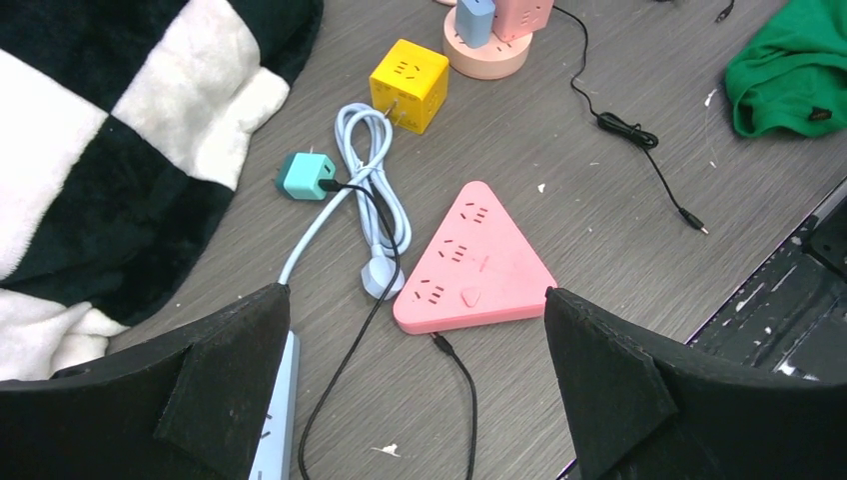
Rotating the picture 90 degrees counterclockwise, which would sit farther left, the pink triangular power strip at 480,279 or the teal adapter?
The teal adapter.
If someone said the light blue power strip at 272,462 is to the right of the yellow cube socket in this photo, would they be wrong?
Yes.
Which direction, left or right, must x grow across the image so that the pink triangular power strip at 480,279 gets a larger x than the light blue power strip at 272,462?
Right.
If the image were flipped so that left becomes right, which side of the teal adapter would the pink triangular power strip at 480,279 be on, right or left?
Left.
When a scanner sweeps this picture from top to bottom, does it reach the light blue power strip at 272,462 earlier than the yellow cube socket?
No.
